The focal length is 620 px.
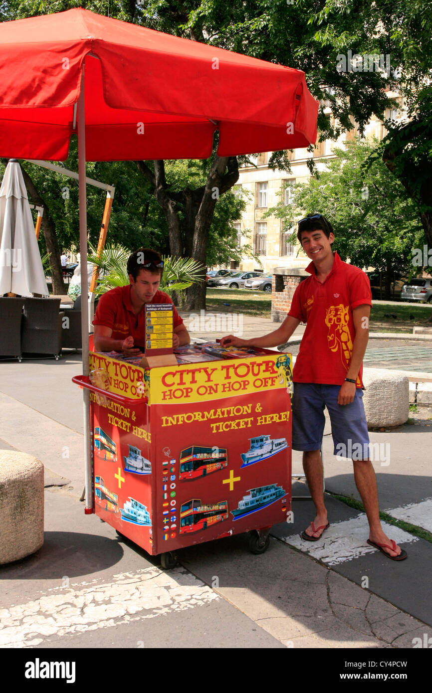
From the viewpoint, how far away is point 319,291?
385cm

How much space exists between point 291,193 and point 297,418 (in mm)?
35276

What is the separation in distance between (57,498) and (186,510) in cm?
162

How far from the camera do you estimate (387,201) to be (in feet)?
91.4

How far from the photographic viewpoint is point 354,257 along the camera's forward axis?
30.0 metres

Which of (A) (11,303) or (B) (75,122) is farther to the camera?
(A) (11,303)

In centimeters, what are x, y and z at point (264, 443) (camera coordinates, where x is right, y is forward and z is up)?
(29, 371, -58)

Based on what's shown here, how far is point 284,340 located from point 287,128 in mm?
1343

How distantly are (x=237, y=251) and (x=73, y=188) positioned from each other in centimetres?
2402

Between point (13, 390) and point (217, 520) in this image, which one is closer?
point (217, 520)

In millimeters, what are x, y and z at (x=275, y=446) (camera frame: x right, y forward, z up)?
(364, 3770, -614)

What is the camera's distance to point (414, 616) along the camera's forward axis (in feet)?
10.1

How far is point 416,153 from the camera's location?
48.5 feet

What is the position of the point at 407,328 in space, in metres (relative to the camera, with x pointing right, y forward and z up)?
(5.41, 17.45, 0.50)

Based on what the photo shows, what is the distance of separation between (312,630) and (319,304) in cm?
186

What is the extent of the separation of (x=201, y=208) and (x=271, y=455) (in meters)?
16.2

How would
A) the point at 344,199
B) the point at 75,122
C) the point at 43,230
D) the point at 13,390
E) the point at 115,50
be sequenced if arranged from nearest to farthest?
the point at 115,50 → the point at 75,122 → the point at 13,390 → the point at 43,230 → the point at 344,199

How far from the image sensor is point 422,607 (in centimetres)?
316

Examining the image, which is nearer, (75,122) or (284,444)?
(284,444)

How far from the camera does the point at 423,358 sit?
10.6 meters

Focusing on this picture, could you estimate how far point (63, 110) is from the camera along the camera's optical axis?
15.8 ft

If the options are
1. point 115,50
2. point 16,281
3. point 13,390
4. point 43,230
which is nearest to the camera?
point 115,50

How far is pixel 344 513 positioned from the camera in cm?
440
